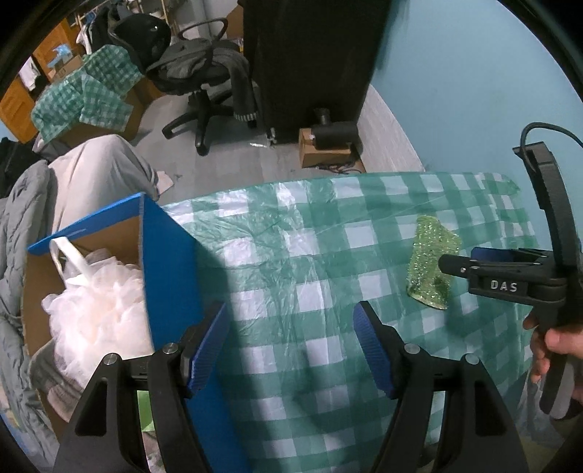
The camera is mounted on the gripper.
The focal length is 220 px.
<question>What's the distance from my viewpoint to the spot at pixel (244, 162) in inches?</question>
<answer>43.0 inches</answer>
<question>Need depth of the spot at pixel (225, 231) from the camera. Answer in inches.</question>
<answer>9.6 inches</answer>
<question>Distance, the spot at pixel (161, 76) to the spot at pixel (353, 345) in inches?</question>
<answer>44.0 inches</answer>
